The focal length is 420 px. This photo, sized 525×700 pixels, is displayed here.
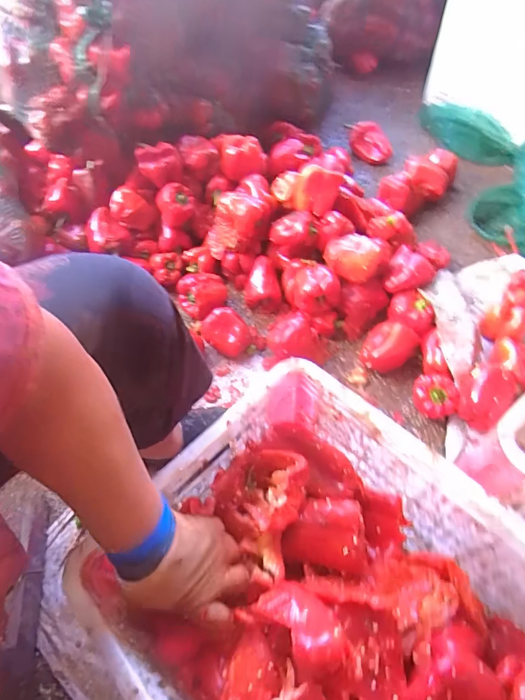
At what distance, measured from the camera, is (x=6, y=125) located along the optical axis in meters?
1.118

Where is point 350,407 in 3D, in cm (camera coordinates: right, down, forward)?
(10.5, 6.9, 50.5)

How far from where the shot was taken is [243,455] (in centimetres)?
55.4

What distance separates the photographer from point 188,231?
3.209 ft

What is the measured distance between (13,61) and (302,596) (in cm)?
99.7

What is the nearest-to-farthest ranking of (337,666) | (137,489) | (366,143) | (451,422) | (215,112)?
(137,489) < (337,666) < (451,422) < (215,112) < (366,143)

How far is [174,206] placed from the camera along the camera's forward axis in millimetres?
916

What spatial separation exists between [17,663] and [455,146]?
1.529 metres

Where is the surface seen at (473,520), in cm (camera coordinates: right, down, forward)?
(23.2, 18.7, 46.8)

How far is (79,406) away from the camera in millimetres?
299

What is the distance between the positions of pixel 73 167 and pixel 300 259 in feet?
1.877

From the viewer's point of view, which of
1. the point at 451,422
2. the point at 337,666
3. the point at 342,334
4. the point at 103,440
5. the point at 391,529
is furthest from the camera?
the point at 342,334

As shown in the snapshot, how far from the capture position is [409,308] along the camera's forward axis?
0.836 m

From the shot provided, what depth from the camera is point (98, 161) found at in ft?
3.009

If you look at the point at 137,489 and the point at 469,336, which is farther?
the point at 469,336

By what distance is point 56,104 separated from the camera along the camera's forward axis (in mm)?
809

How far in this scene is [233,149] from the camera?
0.909 meters

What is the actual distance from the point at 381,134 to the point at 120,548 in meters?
1.242

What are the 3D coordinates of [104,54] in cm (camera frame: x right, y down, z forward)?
(-29.8, -55.5, 79.2)

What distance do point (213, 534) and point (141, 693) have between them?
147mm

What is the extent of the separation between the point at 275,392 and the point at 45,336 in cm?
31.9

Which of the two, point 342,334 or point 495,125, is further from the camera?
point 495,125

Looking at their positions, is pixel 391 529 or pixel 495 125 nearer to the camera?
pixel 391 529
